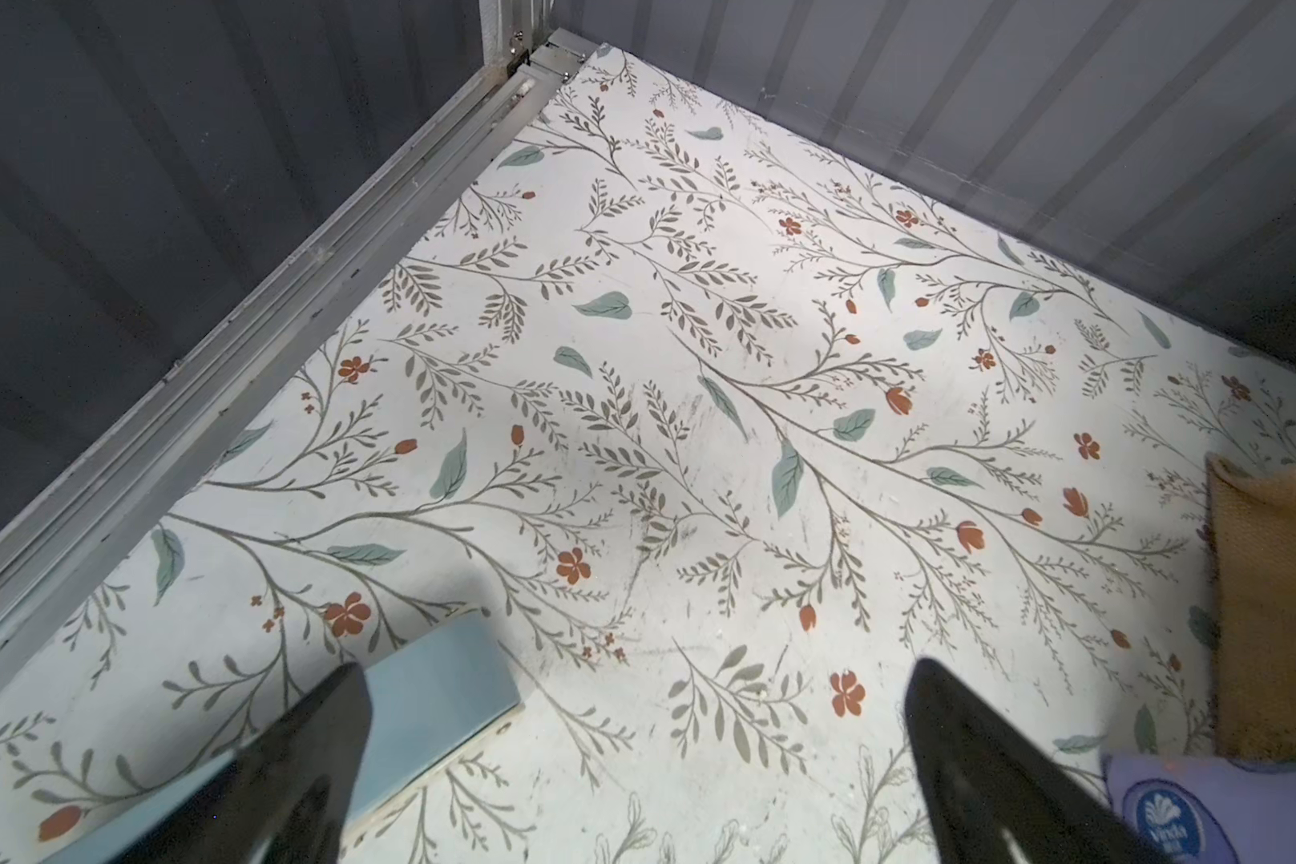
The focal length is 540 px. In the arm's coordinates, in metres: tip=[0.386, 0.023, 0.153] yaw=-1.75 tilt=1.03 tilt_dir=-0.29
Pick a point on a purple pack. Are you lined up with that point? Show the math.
Purple pack: pixel (1220, 812)
Going straight down, the gripper lands at: (573, 717)
Error right in the picture ≈ 0.232 m
Error up in the picture ≈ -0.029 m
Picture right, in the arm's axes = (cos(yaw), sin(yaw)) = (cos(-1.75), sin(-1.75)) = (-0.178, -0.984)
Picture up, in the arm's axes = (-sin(yaw), cos(yaw)) = (0.984, -0.178)
Move = error right × picture right + error up × picture up = 0.232 × (-0.178, -0.984) + (-0.029) × (0.984, -0.178) = (-0.070, -0.223) m
Goal = tip + move = (0.386, 0.023) + (-0.070, -0.223) = (0.316, -0.200) m
Distance to move = √((-0.070)² + (-0.223)²) = 0.234 m
Lined up (within 0.02 m)? 0.234 ≥ 0.02, so no
